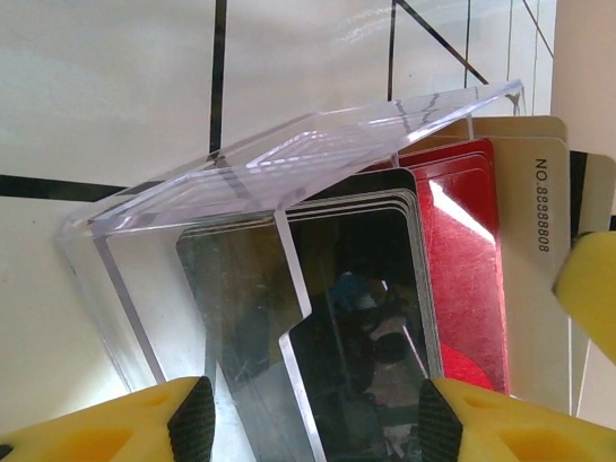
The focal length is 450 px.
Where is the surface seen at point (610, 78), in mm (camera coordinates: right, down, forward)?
(365, -184, 533)

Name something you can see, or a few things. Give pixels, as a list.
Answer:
- rack [289,154]

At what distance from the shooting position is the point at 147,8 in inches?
4.13

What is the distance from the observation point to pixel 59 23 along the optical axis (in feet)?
0.294

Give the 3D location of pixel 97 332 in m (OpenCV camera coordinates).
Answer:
(-0.047, 0.023, 0.099)

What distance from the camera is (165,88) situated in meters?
0.110

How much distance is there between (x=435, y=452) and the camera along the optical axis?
0.082 meters

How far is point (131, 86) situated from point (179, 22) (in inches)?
0.90

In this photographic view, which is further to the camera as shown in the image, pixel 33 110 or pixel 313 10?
pixel 313 10

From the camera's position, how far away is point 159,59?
108 mm

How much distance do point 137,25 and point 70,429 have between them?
0.281 feet

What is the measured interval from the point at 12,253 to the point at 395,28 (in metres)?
0.180

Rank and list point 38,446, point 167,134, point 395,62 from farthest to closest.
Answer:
point 395,62
point 167,134
point 38,446

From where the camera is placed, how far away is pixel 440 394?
8.0cm

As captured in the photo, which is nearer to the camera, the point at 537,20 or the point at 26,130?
the point at 26,130

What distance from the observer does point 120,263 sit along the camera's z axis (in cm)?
10.2

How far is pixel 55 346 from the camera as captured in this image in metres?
0.092
